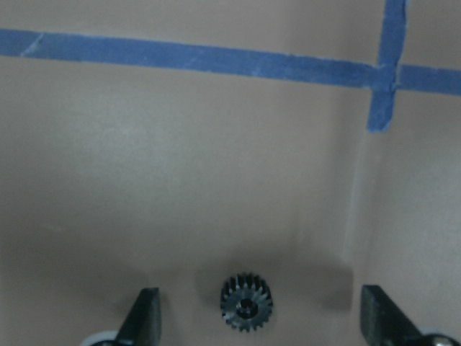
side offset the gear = left 6mm
